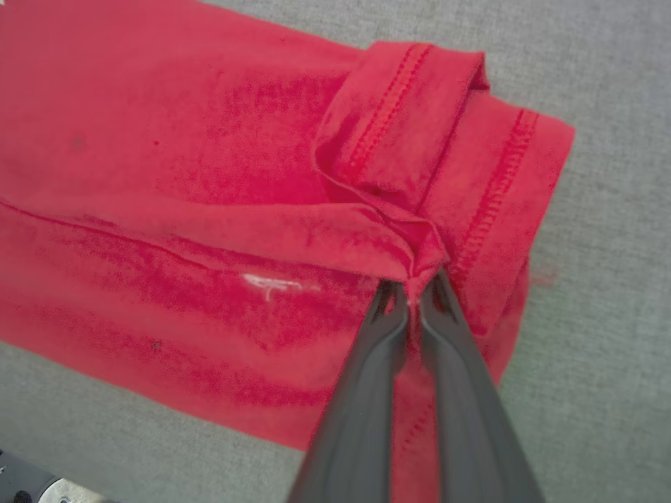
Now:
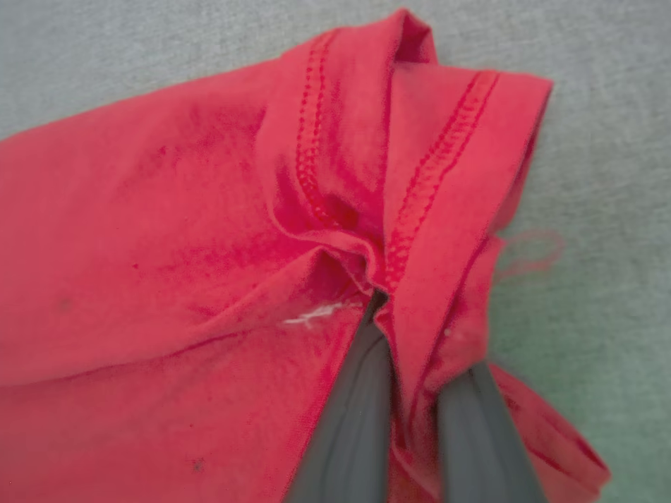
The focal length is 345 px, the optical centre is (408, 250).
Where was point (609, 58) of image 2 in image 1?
out of view
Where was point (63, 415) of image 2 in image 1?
[175, 278]
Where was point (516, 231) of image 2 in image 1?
[645, 296]
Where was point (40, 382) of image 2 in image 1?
[161, 238]
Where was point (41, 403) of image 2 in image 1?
[152, 258]
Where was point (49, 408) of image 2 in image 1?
[159, 266]
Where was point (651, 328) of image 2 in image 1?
out of view
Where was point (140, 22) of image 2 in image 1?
out of view
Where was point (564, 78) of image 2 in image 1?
out of view
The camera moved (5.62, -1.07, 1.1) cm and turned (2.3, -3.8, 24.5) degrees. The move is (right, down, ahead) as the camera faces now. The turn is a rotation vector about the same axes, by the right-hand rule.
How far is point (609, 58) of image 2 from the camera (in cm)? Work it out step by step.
Same point in image 1: out of view, so can't triangulate
Estimated depth ≈ 9.8 cm
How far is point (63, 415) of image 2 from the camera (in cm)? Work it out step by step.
Same point in image 1: (175, 278)
Lens distortion: too large to triangulate
Estimated depth ≈ 11.0 cm
